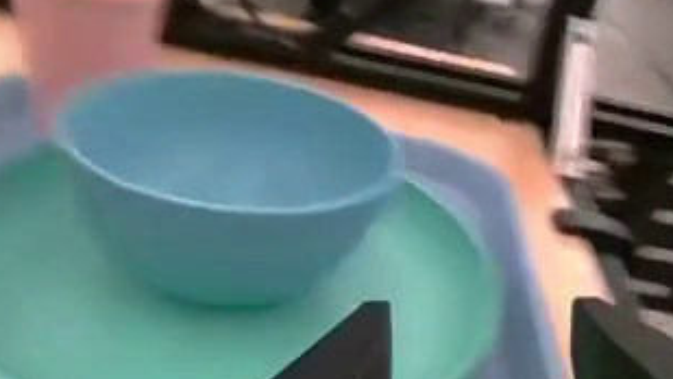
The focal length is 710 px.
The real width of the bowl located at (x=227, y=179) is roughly 4.9 inches.
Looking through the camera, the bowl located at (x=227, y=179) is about 14.8 inches away.
